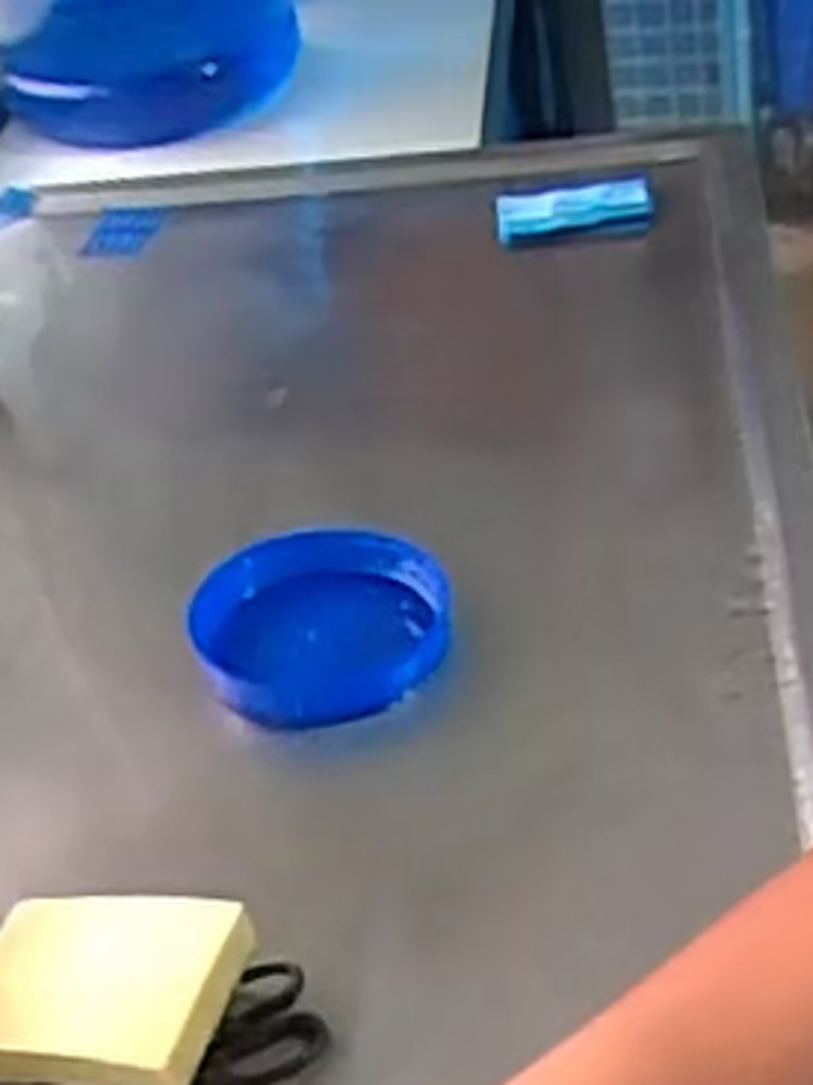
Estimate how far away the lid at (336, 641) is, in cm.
85.3
